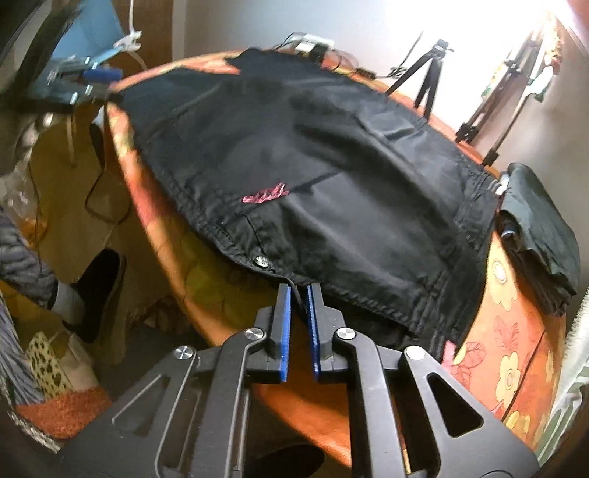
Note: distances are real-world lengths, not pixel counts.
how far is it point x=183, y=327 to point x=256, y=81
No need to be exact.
46 centimeters

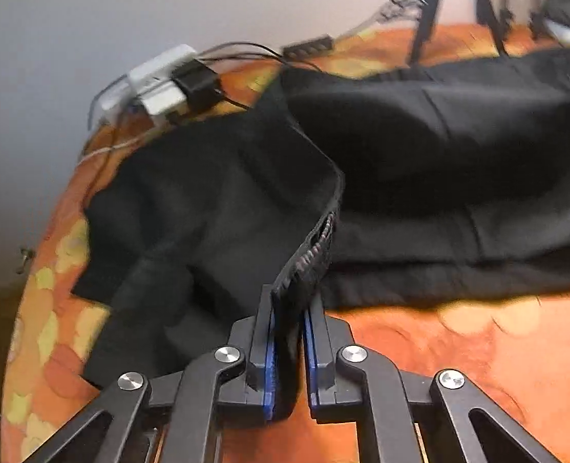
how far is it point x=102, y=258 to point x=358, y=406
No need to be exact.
24 centimeters

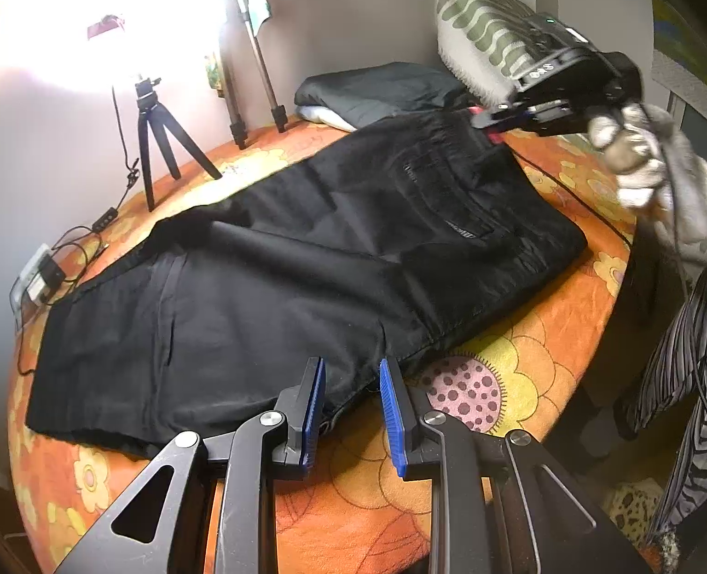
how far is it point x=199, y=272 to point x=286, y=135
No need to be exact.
34 centimeters

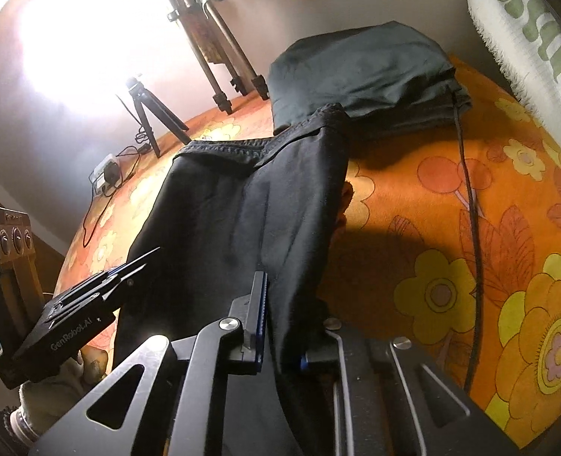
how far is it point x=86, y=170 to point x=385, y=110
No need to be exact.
100 centimeters

